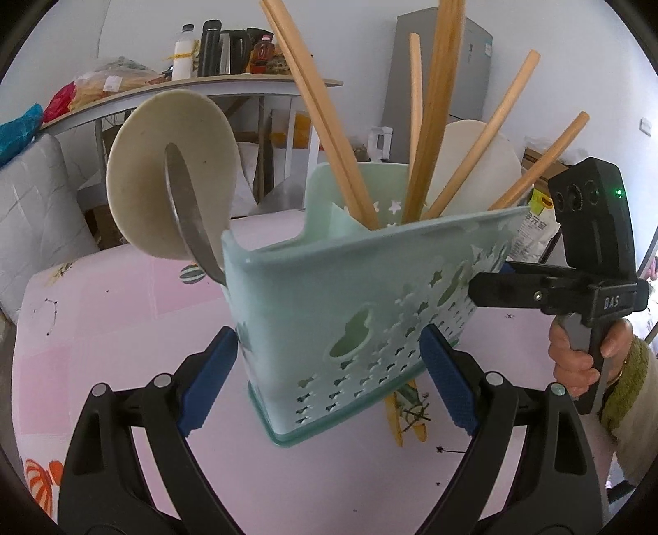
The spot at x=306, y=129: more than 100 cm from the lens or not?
yes
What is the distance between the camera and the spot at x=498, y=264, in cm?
13.3 cm
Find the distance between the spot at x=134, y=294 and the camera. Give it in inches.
7.8 in
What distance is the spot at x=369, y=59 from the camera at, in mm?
1579 mm
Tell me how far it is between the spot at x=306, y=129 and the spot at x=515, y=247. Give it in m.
1.574 m
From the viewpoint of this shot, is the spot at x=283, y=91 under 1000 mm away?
yes
